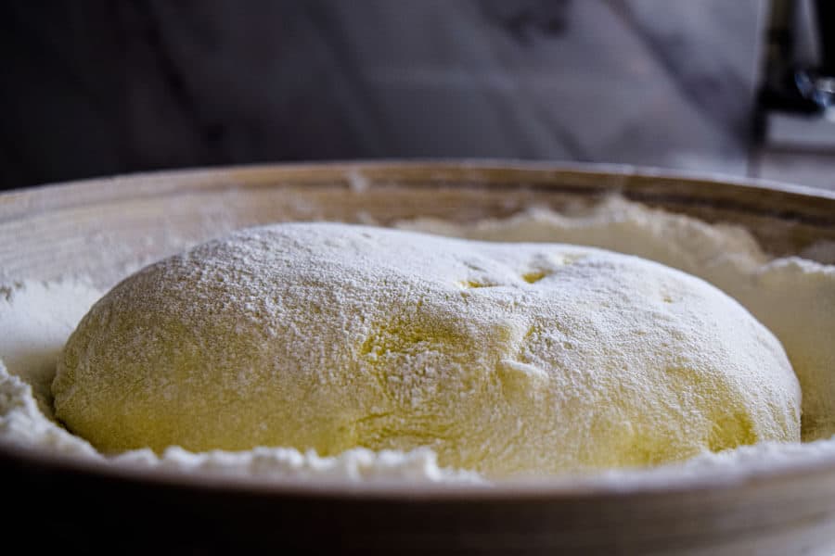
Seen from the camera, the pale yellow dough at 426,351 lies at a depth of 0.305 meters.
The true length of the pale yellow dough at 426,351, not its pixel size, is 0.200 meters.
